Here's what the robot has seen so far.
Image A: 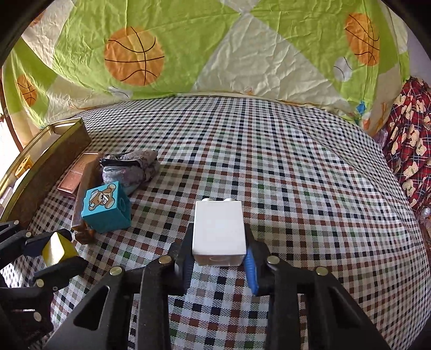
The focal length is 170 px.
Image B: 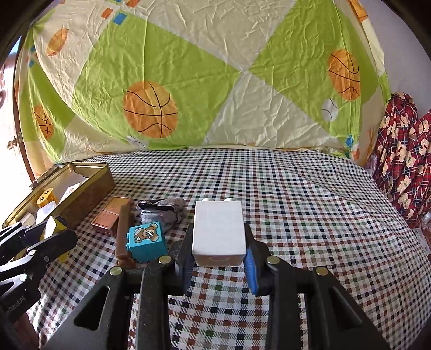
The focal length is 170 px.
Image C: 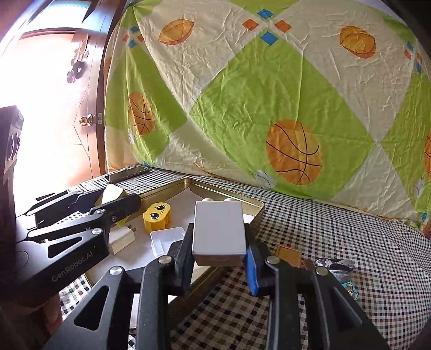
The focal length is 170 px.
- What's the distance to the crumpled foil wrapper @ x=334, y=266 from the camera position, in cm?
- 16 centimeters.
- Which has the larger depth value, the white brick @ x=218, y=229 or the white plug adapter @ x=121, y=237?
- The white plug adapter.
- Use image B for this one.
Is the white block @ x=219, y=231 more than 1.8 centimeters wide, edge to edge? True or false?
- True.
